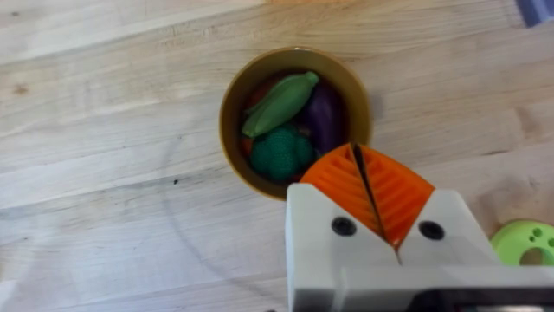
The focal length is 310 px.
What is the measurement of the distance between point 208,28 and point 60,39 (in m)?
0.204

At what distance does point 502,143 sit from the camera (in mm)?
370

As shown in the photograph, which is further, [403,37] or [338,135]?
[403,37]

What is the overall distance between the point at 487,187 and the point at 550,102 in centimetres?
12.4

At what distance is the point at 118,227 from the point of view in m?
0.401

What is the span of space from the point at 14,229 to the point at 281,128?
0.377 meters

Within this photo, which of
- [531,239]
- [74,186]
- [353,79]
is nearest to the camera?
[353,79]

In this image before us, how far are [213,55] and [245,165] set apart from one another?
172 millimetres

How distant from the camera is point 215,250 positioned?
38.8 centimetres

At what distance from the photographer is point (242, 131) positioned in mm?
333

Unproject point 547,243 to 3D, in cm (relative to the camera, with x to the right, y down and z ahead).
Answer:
(29.7, 9.1, 34.3)

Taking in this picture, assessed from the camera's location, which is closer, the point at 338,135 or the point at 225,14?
the point at 338,135

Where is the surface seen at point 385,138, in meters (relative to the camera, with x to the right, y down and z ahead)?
(0.135, -0.025, 0.382)

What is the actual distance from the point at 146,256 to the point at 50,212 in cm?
14.1

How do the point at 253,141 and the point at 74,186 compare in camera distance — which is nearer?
the point at 253,141

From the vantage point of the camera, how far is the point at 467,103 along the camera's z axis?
37.7 centimetres

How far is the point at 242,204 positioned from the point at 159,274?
0.441 feet

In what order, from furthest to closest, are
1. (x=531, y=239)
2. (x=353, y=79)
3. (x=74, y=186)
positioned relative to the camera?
(x=74, y=186)
(x=531, y=239)
(x=353, y=79)

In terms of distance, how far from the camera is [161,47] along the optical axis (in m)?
0.414

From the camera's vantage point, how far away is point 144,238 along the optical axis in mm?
397

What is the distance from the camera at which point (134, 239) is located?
0.398 metres

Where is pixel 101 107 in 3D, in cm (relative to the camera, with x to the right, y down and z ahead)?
(-22.7, -6.8, 41.4)

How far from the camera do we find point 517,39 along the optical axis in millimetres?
381
